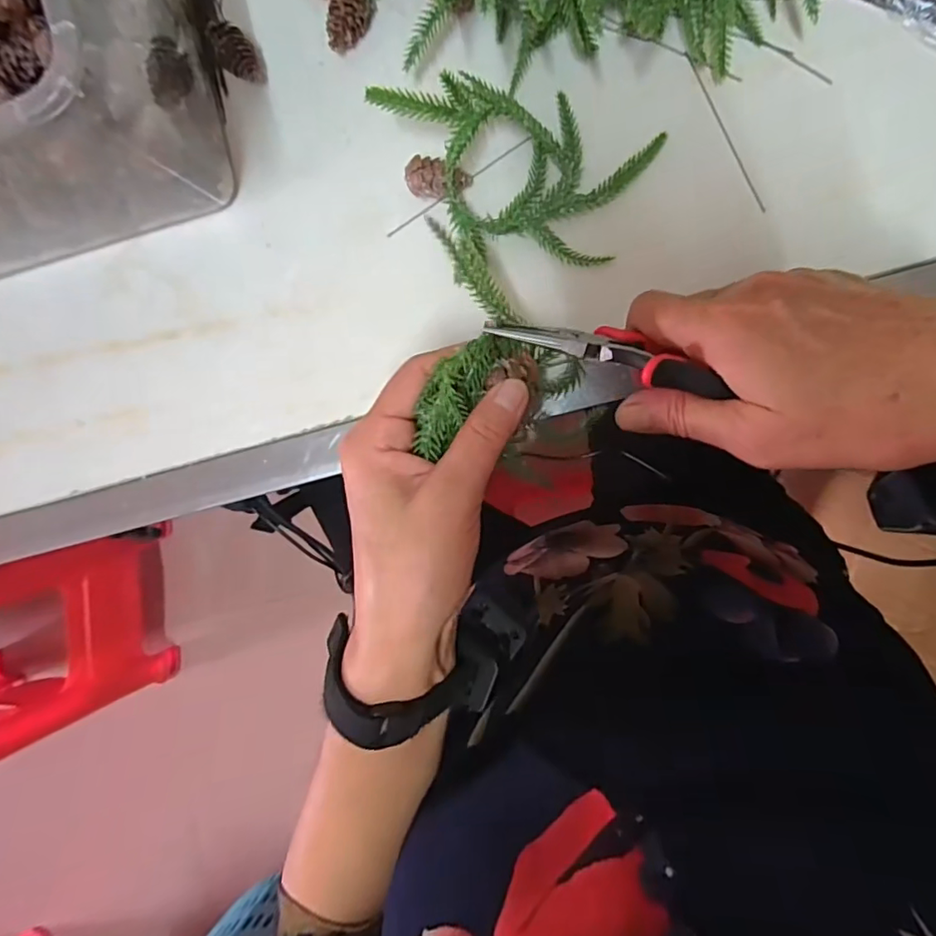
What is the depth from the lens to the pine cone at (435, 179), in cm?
31.2
